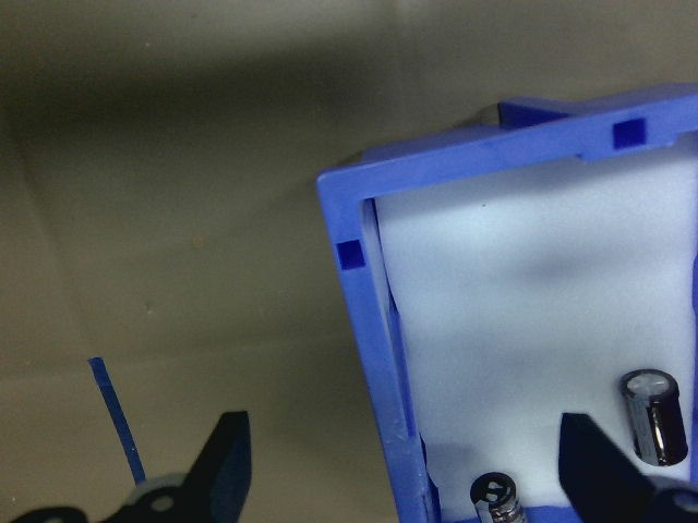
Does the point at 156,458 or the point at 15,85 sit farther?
the point at 156,458

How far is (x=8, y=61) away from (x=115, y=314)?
16.0 cm

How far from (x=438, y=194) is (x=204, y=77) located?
14.8 centimetres

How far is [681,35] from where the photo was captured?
10.71 inches

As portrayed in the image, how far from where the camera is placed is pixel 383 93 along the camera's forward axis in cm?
28.4

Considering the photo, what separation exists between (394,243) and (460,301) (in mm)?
54

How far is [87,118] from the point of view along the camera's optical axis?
29.1 centimetres

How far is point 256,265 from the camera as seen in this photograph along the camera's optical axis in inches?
12.51

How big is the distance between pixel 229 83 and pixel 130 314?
0.162m

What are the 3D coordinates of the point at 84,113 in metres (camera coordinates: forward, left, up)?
(0.291, 0.155, 0.086)

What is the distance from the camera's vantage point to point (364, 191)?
165 millimetres

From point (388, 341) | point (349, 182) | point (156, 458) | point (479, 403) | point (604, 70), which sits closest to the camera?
point (349, 182)

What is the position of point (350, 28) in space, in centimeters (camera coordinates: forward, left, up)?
(27.4, 0.2, 12.7)

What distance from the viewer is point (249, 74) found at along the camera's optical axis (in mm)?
283

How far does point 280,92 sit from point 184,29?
0.060 meters

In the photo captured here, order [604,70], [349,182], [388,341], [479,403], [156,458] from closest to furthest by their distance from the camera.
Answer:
[349,182] → [388,341] → [604,70] → [479,403] → [156,458]

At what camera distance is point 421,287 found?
0.985ft

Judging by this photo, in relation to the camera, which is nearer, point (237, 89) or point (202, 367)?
point (237, 89)

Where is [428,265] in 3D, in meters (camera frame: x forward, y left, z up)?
(0.297, -0.044, -0.002)

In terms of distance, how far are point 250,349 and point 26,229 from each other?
0.158 m

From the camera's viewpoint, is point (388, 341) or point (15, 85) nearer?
point (388, 341)

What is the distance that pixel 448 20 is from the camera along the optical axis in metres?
0.272

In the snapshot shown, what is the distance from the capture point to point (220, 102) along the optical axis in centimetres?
28.8
